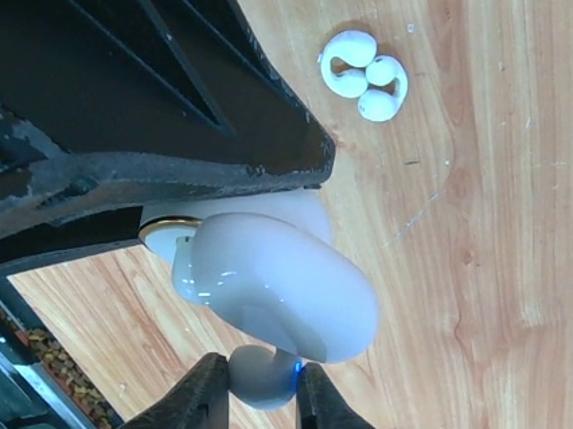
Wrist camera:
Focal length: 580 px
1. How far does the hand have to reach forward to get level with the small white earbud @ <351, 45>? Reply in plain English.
The small white earbud @ <351, 45> is 15.4 cm ahead.
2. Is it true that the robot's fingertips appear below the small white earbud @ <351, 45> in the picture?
Yes.
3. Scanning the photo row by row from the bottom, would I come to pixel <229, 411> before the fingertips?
Yes.
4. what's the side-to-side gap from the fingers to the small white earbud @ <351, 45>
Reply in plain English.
My estimate is 3.3 cm to the right.
